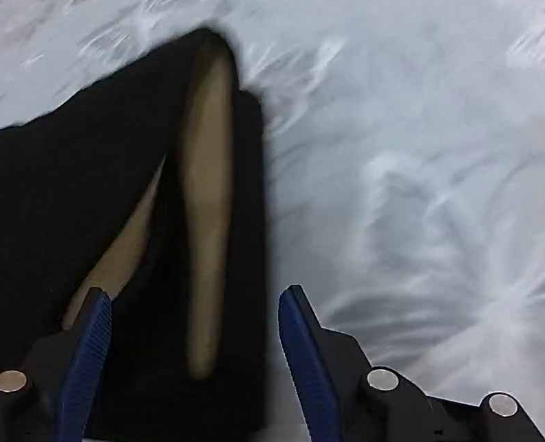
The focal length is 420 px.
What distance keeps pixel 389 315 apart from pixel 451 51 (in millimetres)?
148

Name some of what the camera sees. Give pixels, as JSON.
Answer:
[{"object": "pants", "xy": [25, 247]}]

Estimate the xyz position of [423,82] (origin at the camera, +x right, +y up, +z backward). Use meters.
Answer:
(0.081, 0.070, -0.206)

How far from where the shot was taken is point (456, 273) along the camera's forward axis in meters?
0.155

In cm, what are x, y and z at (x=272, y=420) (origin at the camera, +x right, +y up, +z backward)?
(0.2, -7.5, -14.8)

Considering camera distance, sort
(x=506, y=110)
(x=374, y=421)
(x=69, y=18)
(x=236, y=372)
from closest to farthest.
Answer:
(x=374, y=421), (x=236, y=372), (x=506, y=110), (x=69, y=18)

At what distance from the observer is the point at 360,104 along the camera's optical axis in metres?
0.213

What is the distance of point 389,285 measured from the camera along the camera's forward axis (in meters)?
0.162

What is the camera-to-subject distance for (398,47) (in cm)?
22.4

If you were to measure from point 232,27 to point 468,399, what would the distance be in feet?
0.921

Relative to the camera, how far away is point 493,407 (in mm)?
73

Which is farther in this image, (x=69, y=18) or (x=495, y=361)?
(x=69, y=18)

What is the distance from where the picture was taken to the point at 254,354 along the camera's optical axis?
157mm

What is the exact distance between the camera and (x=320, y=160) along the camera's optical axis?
0.205 metres

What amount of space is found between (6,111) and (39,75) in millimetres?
54

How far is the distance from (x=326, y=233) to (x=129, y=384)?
10.3 cm

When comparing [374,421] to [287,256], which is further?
[287,256]

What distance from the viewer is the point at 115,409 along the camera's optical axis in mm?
153
